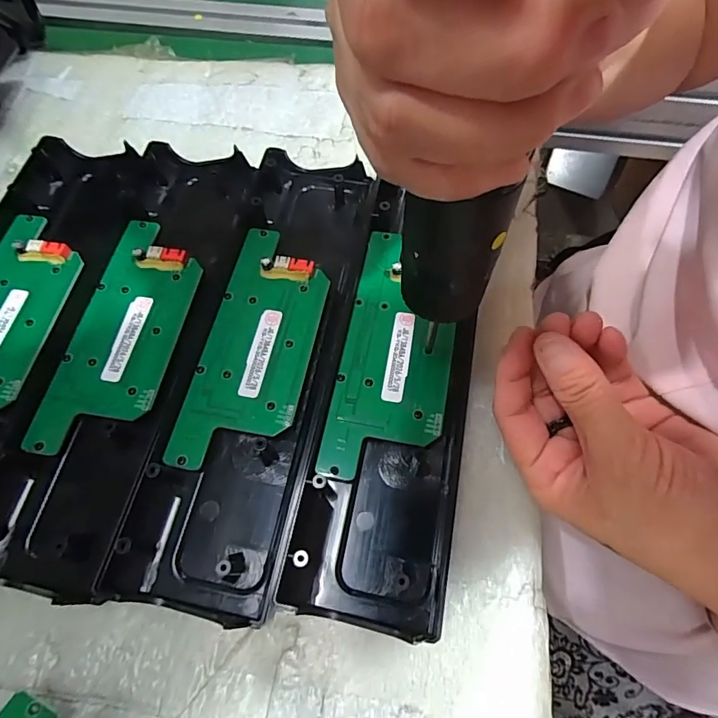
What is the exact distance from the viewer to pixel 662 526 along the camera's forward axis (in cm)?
15.3

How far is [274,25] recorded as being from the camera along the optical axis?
372mm

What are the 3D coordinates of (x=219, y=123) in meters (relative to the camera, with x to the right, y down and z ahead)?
(-0.096, -0.162, 0.311)

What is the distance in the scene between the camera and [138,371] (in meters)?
0.226

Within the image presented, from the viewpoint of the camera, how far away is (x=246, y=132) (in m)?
0.308

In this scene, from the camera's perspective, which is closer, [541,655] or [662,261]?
[541,655]

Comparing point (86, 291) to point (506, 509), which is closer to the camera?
point (506, 509)

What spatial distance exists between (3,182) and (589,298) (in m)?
0.382

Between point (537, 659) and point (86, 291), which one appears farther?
point (86, 291)

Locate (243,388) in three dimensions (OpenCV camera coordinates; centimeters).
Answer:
(-5.7, 1.5, 22.1)

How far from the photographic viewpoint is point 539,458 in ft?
0.643

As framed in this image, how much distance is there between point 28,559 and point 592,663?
0.348 meters

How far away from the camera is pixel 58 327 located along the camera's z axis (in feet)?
0.781

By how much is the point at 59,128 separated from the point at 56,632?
312 millimetres

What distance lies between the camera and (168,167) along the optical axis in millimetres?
285

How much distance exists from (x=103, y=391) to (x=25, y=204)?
5.77 inches

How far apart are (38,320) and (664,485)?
295 mm

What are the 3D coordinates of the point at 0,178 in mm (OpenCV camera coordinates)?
(-236, -119, 297)

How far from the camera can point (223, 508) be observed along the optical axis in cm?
20.5

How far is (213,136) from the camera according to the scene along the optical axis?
0.306m

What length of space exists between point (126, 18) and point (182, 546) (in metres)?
0.431

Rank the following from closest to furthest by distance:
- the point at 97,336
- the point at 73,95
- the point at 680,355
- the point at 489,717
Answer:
the point at 489,717, the point at 680,355, the point at 97,336, the point at 73,95

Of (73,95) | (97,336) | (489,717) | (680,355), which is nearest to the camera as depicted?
(489,717)
